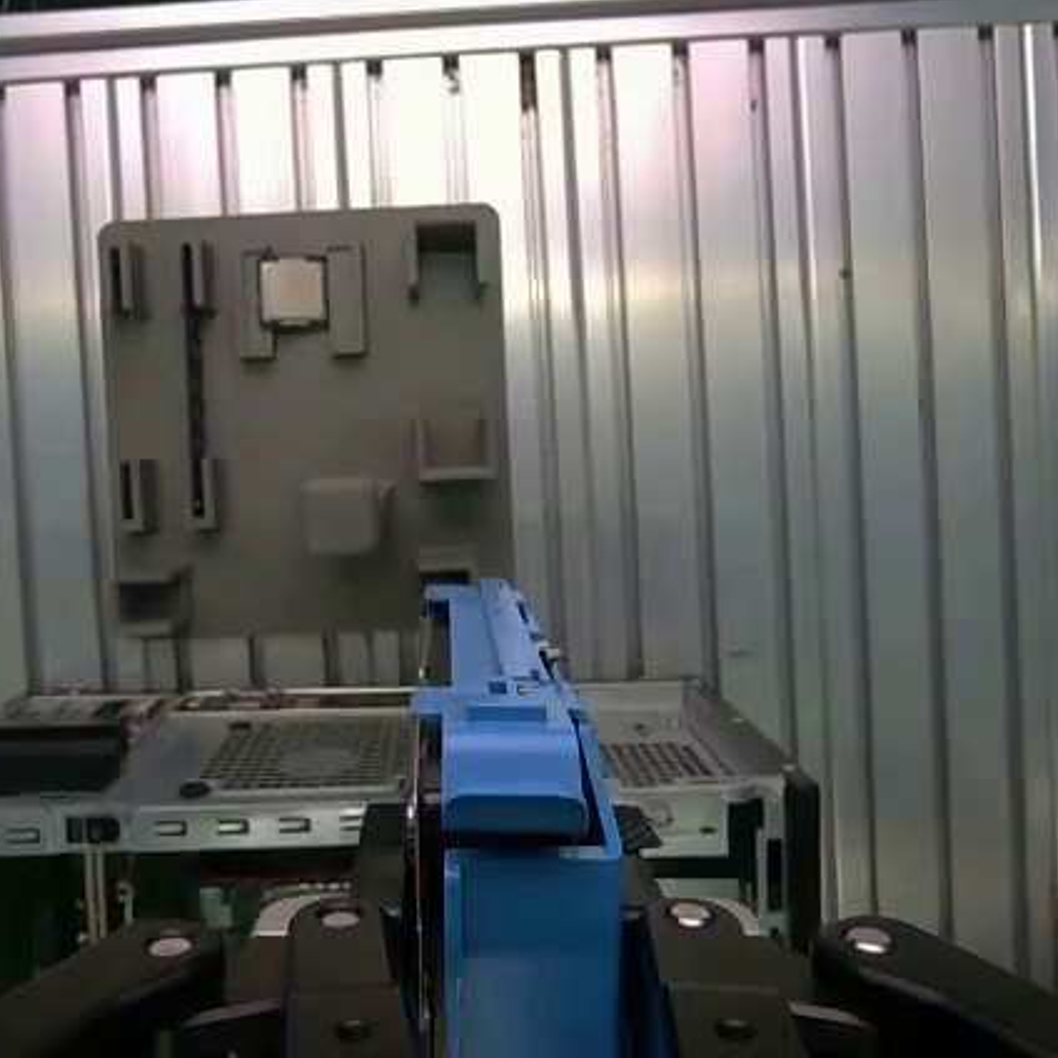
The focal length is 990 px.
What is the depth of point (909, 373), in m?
0.520
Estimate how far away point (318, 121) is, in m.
0.520
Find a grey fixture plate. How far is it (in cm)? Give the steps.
Location: (303, 422)
Opposite edges: (298, 214), (316, 643)
Apparent span = √((316 - 298)² + (643 - 214)²) = 429 px
True span ≈ 22.3 cm
Depth = focal length × true span / apparent span = 990 × 22.3 / 429 = 51.5 cm
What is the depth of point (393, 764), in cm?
39.2
